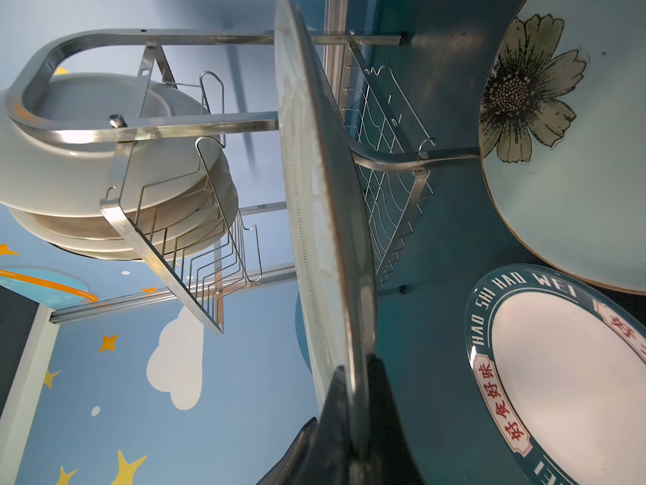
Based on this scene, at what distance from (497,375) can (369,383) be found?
285 millimetres

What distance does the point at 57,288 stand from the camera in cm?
86.6

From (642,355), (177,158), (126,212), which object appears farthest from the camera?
(177,158)

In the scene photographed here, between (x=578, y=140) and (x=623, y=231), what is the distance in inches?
2.49

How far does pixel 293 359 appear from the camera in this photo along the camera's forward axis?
3.068ft

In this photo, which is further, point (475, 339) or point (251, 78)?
point (251, 78)

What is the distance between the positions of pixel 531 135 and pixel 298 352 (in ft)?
2.927

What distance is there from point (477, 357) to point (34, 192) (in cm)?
43.1

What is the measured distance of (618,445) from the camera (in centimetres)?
17.9

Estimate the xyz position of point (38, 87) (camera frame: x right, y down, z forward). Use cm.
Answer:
(-24.8, -12.7, 25.6)

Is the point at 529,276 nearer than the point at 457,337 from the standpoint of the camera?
Yes

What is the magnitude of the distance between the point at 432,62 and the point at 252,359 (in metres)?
0.902

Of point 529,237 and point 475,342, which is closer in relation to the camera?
point 529,237

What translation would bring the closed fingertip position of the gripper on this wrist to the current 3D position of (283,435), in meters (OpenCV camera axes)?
(-0.118, 0.473, 0.732)

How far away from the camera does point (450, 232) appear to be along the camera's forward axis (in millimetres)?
335

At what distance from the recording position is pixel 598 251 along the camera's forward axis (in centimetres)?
16.5

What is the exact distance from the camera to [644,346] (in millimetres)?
144

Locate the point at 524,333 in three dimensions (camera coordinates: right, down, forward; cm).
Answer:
(19.0, 8.0, 24.4)

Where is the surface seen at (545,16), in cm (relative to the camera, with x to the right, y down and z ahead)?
(15.5, -14.7, 16.9)

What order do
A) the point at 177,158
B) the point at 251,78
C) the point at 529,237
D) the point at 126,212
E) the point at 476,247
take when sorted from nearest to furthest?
the point at 529,237
the point at 126,212
the point at 177,158
the point at 476,247
the point at 251,78

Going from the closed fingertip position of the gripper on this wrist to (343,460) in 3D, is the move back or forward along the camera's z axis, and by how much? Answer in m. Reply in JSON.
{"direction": "back", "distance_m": 0.033}

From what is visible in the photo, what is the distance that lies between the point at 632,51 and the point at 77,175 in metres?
0.388

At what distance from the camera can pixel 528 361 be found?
245 millimetres

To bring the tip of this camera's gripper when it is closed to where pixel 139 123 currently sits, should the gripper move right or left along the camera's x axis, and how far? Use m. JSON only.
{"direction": "left", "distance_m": 0.156}

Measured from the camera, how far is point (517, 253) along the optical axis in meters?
0.242

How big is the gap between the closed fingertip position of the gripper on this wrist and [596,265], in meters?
0.185

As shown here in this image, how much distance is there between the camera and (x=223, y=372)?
35.47 inches
